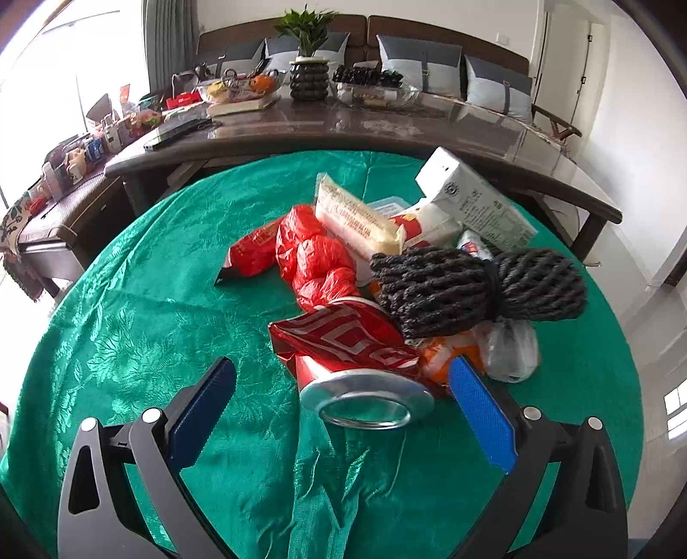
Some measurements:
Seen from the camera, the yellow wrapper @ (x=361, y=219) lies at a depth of 17 cm.
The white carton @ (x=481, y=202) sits 18 cm from the camera.
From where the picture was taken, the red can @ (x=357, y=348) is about 12 cm away.
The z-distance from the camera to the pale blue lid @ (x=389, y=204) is 24 cm.
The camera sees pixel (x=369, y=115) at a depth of 48 cm.
